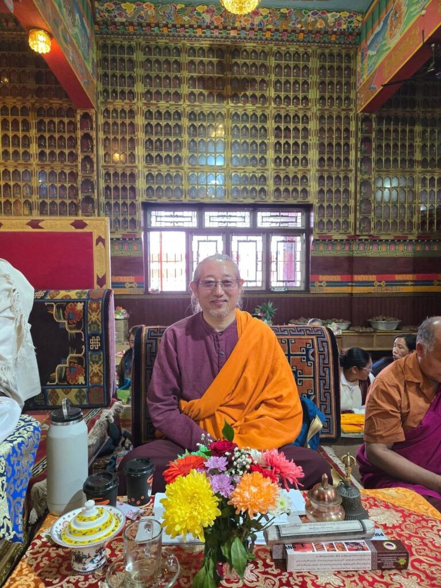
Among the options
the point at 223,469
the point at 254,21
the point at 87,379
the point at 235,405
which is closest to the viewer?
the point at 223,469

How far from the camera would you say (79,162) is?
530cm

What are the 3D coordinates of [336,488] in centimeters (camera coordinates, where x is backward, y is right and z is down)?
(-105, 32, 54)

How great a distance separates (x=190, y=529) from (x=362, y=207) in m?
5.74

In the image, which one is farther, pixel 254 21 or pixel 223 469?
pixel 254 21

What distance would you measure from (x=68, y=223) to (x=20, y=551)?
1812 mm

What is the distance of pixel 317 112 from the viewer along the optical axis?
18.3 feet

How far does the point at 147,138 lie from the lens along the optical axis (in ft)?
17.8

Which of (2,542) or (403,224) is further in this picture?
(403,224)

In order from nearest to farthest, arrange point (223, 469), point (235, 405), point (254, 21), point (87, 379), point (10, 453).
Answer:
point (223, 469)
point (10, 453)
point (235, 405)
point (87, 379)
point (254, 21)

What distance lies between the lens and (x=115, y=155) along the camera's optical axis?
5.41 meters

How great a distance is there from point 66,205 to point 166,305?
2.00m

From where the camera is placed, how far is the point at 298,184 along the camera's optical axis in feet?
18.5

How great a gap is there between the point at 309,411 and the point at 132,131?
489 centimetres

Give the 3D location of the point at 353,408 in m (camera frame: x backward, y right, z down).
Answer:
(-3.03, 1.06, 0.92)

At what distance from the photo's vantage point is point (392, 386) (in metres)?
1.61

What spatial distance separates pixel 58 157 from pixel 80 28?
5.26ft

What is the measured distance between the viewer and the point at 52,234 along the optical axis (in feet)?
8.25

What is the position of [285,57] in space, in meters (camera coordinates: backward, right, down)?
(-5.52, 0.95, -3.44)

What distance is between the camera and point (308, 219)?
5.82 m

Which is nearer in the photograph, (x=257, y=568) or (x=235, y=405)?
(x=257, y=568)

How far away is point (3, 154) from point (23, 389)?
14.8 ft

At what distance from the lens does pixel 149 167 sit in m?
5.46
